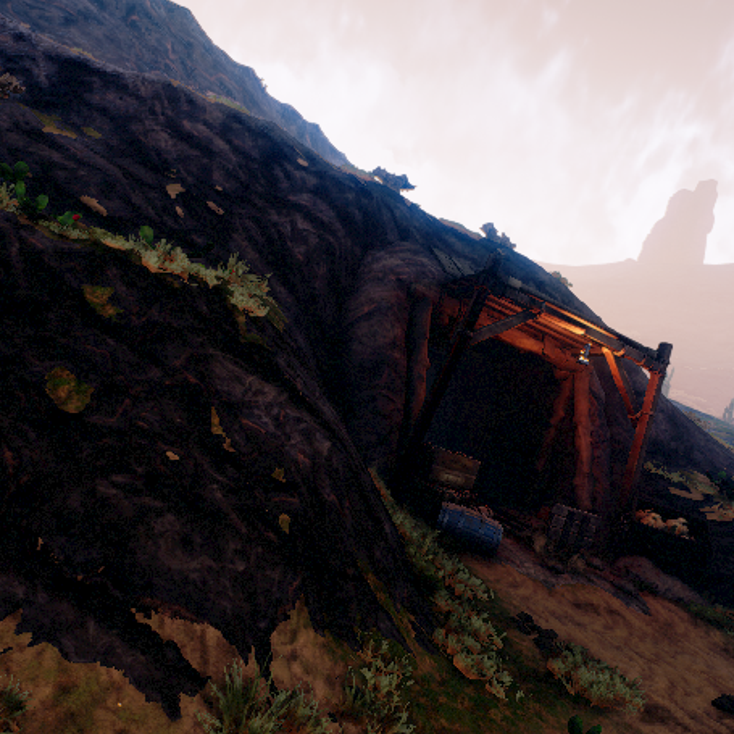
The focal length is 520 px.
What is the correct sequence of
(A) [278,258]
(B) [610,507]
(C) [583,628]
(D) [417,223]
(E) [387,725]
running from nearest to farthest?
(E) [387,725] → (C) [583,628] → (A) [278,258] → (B) [610,507] → (D) [417,223]

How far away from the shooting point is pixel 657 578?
910cm

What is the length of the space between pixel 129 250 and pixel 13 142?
5121mm

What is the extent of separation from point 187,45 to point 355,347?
33.0 meters

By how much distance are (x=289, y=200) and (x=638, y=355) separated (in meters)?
8.35

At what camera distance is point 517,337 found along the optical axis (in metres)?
12.3

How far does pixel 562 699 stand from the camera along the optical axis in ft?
13.6

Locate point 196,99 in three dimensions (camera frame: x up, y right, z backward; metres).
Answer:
(6.61, -4.21, -13.84)

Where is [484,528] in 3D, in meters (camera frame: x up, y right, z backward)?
(-2.53, 1.85, -7.76)

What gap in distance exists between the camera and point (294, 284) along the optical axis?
10.6m

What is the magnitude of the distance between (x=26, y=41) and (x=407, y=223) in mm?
9909

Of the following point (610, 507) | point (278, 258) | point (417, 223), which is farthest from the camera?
point (417, 223)

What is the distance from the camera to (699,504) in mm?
11505

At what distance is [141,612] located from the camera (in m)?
2.74

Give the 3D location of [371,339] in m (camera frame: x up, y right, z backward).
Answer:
(0.52, 0.13, -10.61)

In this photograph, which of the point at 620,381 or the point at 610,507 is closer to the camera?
the point at 620,381

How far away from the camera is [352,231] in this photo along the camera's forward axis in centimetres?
1225

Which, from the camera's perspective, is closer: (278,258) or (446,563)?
(446,563)

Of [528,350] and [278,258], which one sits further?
[528,350]

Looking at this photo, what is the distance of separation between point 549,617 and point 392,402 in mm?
4870

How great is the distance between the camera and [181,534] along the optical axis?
3.26m

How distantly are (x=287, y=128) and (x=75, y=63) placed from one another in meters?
30.3

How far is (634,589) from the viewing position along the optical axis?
8420 millimetres
